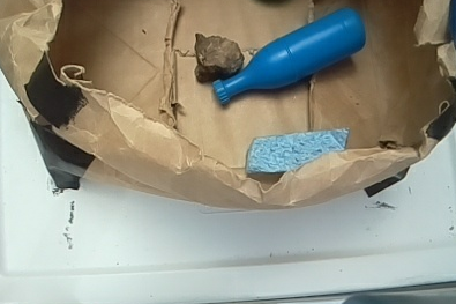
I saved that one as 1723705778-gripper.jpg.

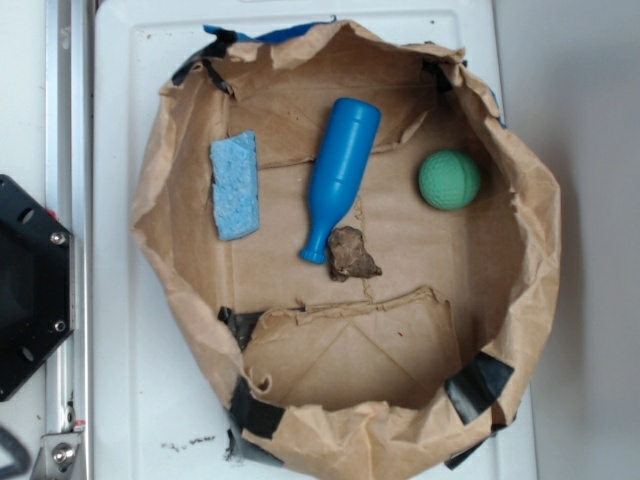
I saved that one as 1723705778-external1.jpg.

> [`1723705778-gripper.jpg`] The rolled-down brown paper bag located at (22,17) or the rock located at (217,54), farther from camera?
the rock
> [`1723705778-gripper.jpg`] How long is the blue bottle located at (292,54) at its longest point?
4.4 inches
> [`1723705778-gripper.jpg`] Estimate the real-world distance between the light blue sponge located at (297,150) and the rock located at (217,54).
3.4 inches
